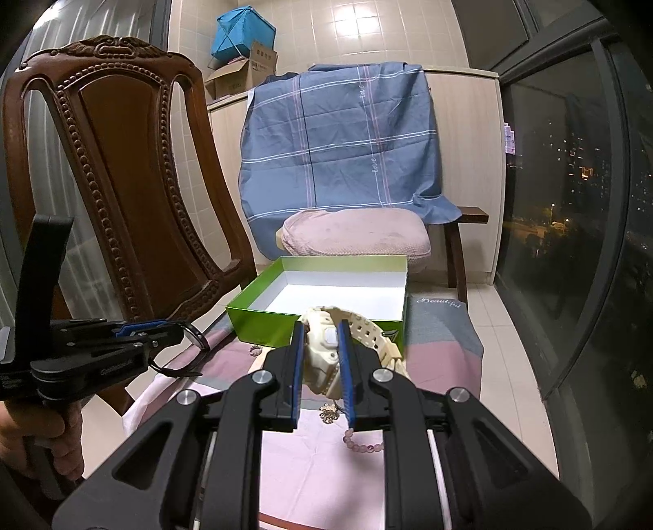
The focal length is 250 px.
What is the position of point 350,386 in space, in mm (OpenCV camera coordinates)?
(9, 41, 77)

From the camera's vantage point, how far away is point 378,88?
0.900 metres

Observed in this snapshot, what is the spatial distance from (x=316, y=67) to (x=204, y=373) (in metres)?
1.507

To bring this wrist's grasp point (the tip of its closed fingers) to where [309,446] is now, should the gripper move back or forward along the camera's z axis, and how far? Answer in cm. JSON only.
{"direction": "forward", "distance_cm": 9.3}

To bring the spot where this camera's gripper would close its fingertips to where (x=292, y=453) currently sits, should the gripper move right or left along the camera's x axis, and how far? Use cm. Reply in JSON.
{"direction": "left", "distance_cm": 3.5}

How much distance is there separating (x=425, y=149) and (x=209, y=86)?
129.4 centimetres

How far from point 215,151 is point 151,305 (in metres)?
0.322

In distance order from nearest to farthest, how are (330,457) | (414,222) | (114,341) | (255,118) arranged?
(114,341) → (330,457) → (414,222) → (255,118)

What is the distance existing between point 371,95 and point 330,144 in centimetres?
30.6

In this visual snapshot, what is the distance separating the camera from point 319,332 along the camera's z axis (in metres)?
0.122

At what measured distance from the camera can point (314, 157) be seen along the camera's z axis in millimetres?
1100

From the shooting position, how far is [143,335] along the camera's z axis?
14.4cm

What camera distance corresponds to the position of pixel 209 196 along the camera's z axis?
0.455 m

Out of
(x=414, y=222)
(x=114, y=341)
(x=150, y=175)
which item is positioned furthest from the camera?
(x=414, y=222)

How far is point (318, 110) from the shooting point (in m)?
1.010

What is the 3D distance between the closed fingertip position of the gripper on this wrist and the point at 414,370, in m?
0.233

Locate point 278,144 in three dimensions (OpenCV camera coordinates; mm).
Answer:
(-214, -585, 1114)

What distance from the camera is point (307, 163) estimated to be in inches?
43.85

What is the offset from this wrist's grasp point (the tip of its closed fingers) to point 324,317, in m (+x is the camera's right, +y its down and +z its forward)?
(0.000, -0.008, 0.004)

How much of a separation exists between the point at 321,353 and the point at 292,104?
48.27 inches

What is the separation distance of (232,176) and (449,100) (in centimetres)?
123.3

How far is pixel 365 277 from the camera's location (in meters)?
0.504

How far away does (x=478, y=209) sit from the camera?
0.914 meters

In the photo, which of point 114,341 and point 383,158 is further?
point 383,158

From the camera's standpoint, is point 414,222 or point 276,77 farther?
point 276,77

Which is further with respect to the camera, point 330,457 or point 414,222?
point 414,222

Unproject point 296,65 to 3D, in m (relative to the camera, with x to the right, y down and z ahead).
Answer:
(-0.181, -1.347, 1.287)
